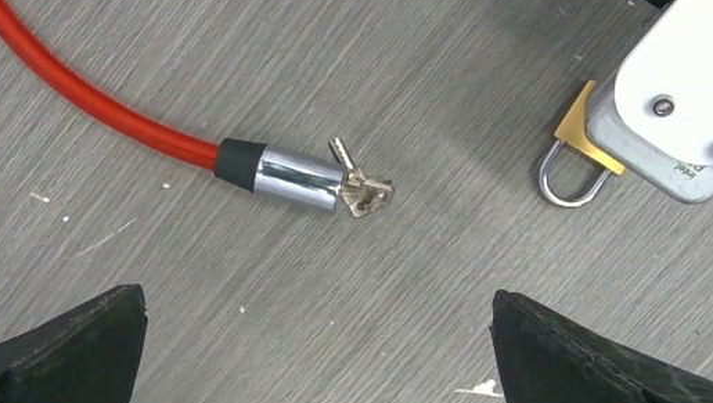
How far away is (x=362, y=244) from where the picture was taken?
0.296 metres

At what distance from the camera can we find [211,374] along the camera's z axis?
0.299 metres

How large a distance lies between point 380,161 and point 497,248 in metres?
0.072

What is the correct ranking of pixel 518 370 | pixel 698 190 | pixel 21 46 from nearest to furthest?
pixel 518 370, pixel 698 190, pixel 21 46

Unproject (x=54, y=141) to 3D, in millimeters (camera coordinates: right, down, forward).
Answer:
(-154, -30, 298)

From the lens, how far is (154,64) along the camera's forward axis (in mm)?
297

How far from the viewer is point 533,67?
29.3 cm

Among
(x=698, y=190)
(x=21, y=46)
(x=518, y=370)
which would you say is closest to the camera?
(x=518, y=370)

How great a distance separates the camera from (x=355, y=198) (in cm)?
29.4

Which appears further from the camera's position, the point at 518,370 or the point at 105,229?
the point at 105,229

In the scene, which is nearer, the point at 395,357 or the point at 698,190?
the point at 698,190

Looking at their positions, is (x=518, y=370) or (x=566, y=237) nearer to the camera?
(x=518, y=370)

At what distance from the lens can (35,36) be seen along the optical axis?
297mm

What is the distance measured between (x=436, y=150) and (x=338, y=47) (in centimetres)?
6.9

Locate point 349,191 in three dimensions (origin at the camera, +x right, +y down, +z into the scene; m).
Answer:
(-0.004, -0.004, 0.293)

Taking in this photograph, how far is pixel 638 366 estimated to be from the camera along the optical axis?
95mm

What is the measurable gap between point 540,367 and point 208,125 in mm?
222

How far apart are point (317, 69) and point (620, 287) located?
181 mm

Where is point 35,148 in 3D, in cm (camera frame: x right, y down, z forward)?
(-16.5, -2.7, 29.8)

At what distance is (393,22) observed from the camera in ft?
0.965

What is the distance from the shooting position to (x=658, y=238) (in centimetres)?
29.4

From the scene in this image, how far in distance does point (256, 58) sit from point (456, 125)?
4.05 inches

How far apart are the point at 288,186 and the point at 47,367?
0.185m
